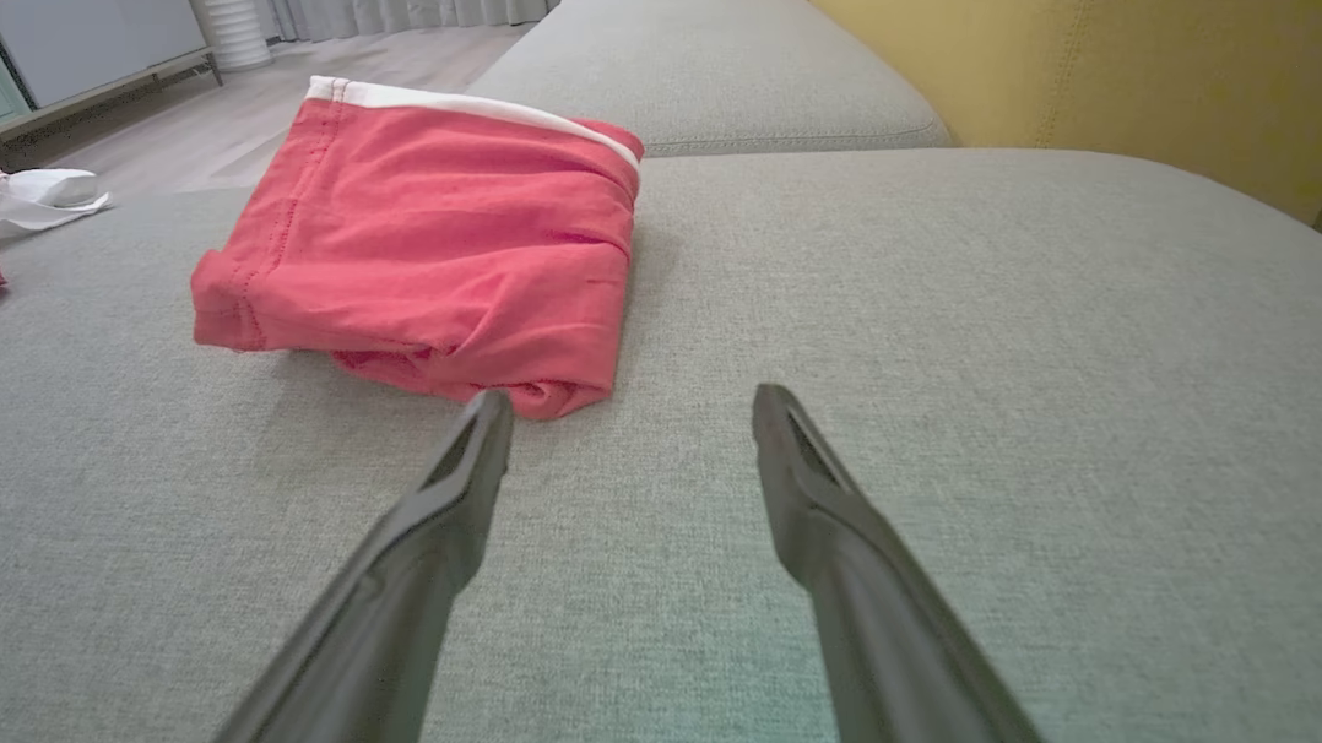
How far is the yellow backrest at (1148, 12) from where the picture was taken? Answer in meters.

Looks like 0.439 m.

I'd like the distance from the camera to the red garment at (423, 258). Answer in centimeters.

Roughly 22.7 cm from the viewpoint.

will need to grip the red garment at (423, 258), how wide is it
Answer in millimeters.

It measures about 151 mm.

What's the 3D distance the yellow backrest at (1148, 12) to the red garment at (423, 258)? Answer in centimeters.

roughly 56.4 cm

